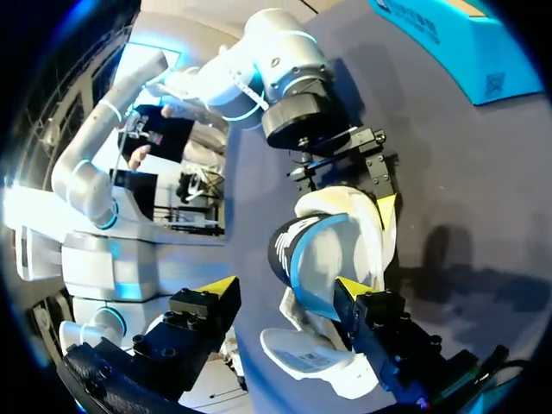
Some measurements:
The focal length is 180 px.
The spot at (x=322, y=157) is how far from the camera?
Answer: Depth: 0.21 meters.
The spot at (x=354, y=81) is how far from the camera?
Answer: Depth: 0.25 meters.
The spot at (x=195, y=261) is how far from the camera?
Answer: Depth: 0.70 meters.
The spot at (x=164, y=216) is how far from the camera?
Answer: Depth: 2.19 meters.
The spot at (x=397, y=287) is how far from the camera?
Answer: Depth: 0.18 meters.
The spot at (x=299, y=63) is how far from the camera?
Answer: Depth: 0.16 meters.
